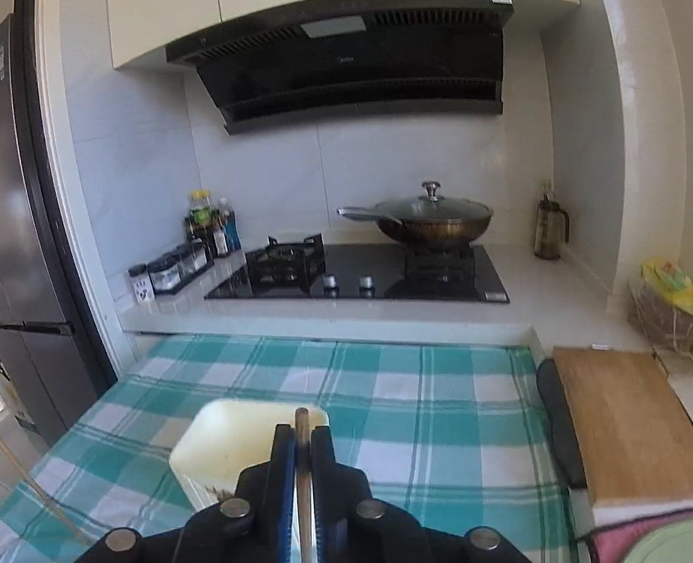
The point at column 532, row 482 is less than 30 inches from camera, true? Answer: Yes
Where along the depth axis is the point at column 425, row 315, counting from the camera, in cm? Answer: 73.6 centimetres
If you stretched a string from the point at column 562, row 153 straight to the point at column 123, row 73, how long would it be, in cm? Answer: 132.8 centimetres
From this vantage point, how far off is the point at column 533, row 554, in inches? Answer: 11.5 inches
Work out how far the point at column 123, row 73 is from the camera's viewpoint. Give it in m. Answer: 0.848 metres
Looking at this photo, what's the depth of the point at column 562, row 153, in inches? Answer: 37.0 inches
